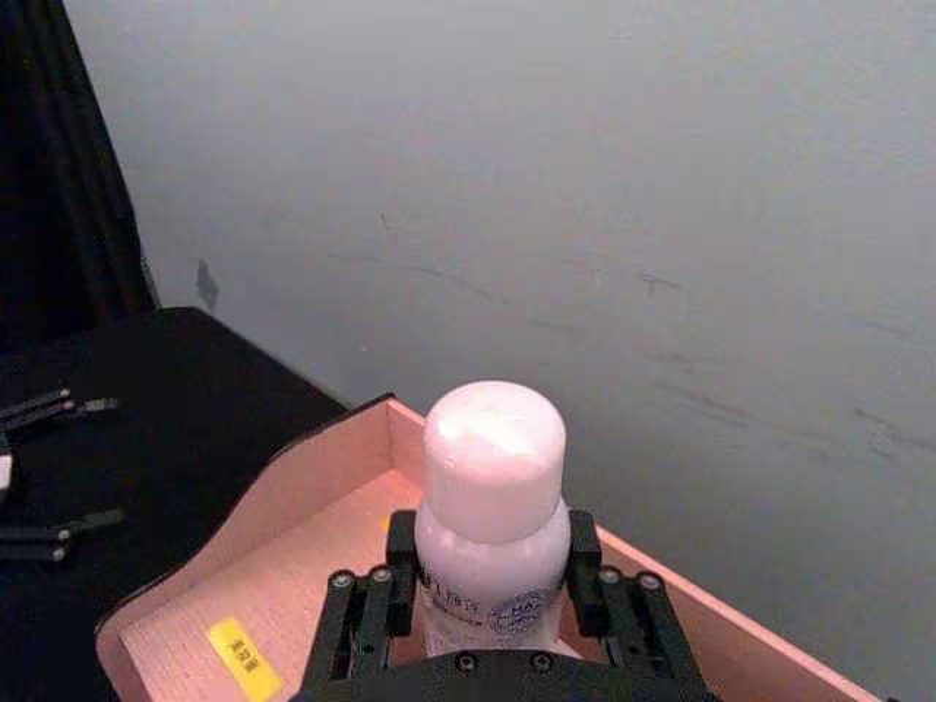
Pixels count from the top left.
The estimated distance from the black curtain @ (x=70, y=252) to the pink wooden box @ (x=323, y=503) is 71.4 cm.
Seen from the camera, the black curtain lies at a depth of 82.1 cm.
